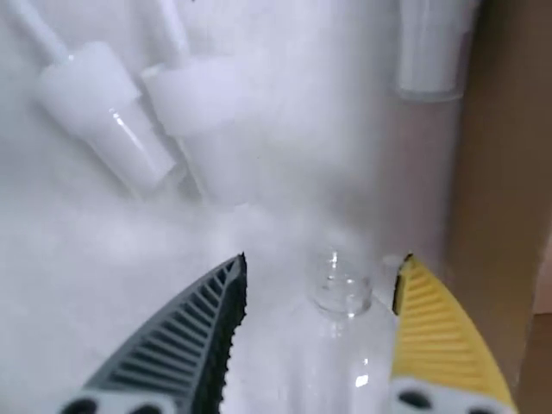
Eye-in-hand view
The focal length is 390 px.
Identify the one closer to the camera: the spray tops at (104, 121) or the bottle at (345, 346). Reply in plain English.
Pretty sure it's the spray tops.
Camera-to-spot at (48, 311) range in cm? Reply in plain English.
Maybe 15.1 cm.
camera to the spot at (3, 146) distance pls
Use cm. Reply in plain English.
Roughly 12.3 cm.
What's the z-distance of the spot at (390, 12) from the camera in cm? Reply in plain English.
Depth: 11.0 cm.
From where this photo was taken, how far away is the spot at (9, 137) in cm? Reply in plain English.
12.2 cm or so.
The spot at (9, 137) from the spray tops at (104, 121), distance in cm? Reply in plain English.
approx 4.4 cm
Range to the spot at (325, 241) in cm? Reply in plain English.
Estimated at 14.0 cm.
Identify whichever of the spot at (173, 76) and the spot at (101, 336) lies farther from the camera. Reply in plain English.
The spot at (101, 336) is more distant.
